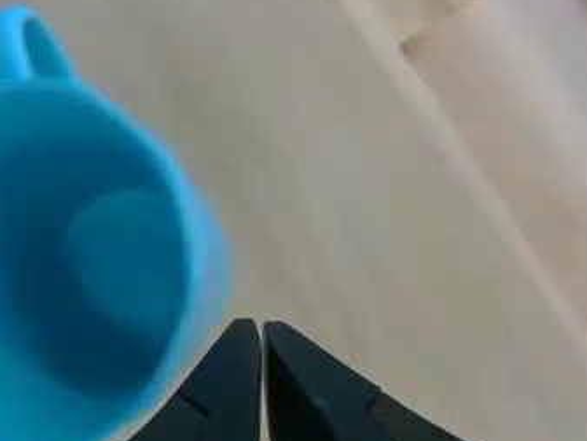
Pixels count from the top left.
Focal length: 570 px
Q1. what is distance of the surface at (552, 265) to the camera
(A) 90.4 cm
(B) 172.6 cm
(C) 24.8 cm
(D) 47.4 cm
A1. (C)

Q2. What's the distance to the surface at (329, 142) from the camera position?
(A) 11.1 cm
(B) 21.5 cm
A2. (B)

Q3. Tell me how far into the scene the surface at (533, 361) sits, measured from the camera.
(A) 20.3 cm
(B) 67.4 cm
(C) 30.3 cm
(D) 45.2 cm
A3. (A)

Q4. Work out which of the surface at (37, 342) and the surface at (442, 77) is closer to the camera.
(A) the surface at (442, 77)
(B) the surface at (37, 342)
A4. (B)

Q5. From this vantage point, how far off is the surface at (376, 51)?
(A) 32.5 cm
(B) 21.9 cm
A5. (B)

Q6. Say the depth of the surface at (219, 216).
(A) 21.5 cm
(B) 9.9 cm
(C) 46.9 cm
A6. (A)

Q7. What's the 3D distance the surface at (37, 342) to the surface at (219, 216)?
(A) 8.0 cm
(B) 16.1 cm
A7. (A)

